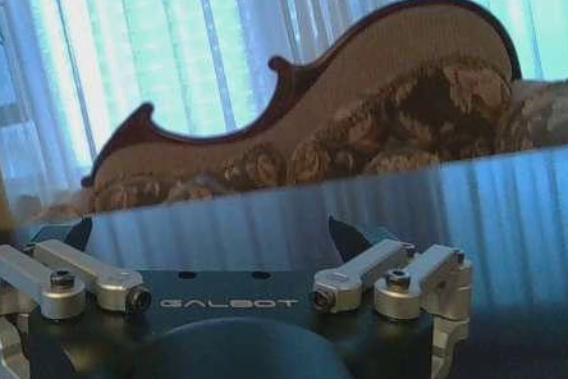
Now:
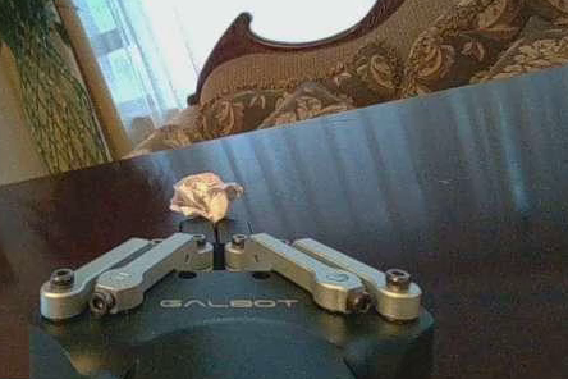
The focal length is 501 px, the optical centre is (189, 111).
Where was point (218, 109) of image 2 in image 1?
[112, 192]
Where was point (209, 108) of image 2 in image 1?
[103, 190]
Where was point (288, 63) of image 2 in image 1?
[184, 155]
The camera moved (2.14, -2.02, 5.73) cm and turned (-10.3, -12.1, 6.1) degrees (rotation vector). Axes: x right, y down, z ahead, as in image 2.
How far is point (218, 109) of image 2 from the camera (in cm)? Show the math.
Same point in image 1: (112, 192)
Lens distortion: small
Without the rotation = (112, 192) rotated by (10.3, 12.1, -6.1) degrees = (223, 103)
Parallax in y = 103 - 109 = -6 px, too small to triangulate
Depth ≈ 179.8 cm
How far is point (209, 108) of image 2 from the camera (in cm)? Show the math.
Same point in image 1: (103, 190)
Lens distortion: small
Without the rotation = (103, 190) rotated by (10.3, 12.1, -6.1) degrees = (214, 102)
Parallax in y = 102 - 108 = -6 px, too small to triangulate
Depth ≈ 182.9 cm
